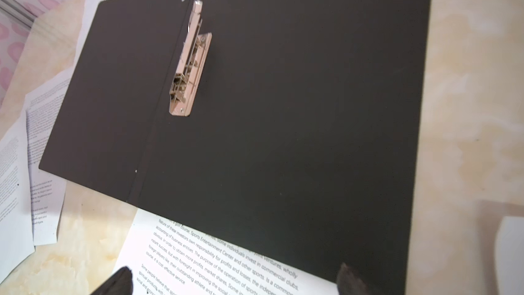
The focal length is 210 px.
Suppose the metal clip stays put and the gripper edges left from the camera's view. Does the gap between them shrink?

Yes.

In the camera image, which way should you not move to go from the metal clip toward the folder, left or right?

Left.

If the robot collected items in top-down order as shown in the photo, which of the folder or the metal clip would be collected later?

The folder.

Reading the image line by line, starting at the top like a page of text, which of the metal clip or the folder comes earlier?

The metal clip.

